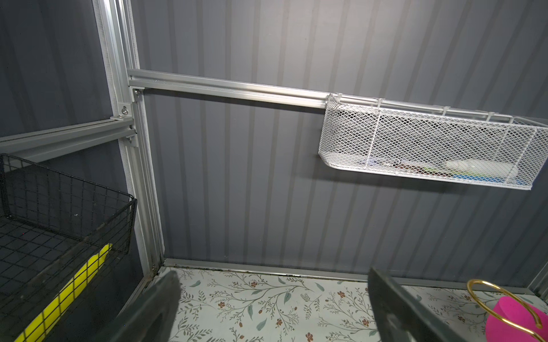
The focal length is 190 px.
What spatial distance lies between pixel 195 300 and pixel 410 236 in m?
0.607

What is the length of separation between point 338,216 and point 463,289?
17.84 inches

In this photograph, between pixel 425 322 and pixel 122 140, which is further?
pixel 122 140

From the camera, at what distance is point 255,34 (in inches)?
15.28

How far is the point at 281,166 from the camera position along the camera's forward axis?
1.596 ft

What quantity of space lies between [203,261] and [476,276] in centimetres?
86.3

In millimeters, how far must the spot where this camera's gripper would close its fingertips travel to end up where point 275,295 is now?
477

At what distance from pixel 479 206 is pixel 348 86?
0.485m

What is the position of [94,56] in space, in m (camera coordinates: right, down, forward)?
(-0.328, -0.196, 0.350)

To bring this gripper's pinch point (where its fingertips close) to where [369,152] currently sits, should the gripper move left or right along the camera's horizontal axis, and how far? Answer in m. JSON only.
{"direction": "right", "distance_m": 0.167}

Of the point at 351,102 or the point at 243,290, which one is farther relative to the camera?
the point at 243,290

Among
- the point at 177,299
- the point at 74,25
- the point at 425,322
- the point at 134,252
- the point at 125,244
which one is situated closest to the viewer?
the point at 425,322

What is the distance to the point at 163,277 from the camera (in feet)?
0.276

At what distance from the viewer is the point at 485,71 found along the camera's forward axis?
15.87 inches

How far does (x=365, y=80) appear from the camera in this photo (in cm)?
41.3

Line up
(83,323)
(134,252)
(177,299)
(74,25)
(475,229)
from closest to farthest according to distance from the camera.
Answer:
(177,299)
(74,25)
(83,323)
(134,252)
(475,229)

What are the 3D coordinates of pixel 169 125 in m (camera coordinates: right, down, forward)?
(-0.247, -0.102, 0.453)

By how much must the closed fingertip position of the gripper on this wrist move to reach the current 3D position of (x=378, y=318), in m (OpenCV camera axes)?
(0.047, 0.011, -0.008)

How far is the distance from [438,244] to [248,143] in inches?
24.38

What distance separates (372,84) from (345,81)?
5.9 cm

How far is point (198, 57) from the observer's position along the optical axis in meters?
0.404

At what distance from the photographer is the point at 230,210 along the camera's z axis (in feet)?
1.754

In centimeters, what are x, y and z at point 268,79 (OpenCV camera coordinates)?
(-1.2, -18.7, 41.6)

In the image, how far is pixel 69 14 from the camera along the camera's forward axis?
11.93 inches

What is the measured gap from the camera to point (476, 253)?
1.892ft

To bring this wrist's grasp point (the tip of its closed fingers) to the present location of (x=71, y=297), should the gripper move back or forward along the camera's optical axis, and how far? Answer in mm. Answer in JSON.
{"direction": "forward", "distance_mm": 97}
